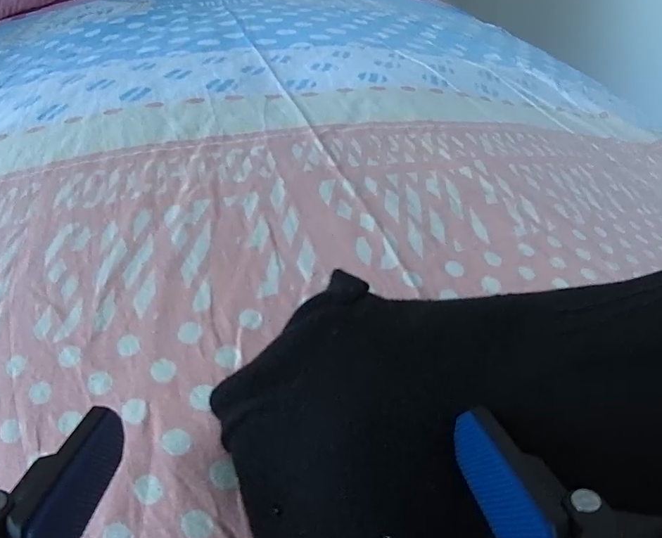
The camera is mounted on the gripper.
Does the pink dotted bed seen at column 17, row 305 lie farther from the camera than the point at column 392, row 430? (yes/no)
yes
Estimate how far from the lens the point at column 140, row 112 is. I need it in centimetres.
29.5 centimetres
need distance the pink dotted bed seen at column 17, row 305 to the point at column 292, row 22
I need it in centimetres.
58.9 centimetres
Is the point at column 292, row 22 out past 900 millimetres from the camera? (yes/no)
no
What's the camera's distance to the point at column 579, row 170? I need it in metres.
0.306 metres
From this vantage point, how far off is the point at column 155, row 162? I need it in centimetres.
24.4 centimetres
